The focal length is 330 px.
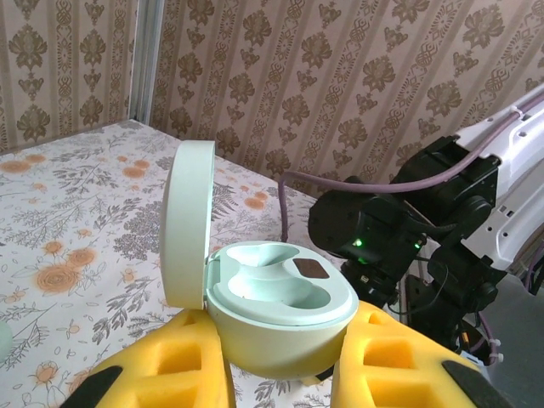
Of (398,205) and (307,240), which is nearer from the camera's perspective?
(398,205)

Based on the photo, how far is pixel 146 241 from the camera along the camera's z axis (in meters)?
0.486

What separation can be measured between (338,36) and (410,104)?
0.673 ft

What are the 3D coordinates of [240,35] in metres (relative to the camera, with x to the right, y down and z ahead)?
(-0.076, -0.380, 0.739)

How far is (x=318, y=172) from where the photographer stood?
813 mm

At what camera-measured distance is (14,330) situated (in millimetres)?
325

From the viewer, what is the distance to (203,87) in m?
0.817

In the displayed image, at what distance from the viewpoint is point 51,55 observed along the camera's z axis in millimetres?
605

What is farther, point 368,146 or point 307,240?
point 368,146

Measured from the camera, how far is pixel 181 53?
797mm

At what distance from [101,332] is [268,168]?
574mm

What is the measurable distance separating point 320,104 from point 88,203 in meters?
0.508

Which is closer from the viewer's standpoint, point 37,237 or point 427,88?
point 37,237

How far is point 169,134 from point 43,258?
0.558 m

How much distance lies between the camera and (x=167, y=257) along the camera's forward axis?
0.072 m

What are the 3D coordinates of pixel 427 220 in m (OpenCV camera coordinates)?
(0.142, 0.015, 0.307)

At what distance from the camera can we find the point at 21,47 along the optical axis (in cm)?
55.1
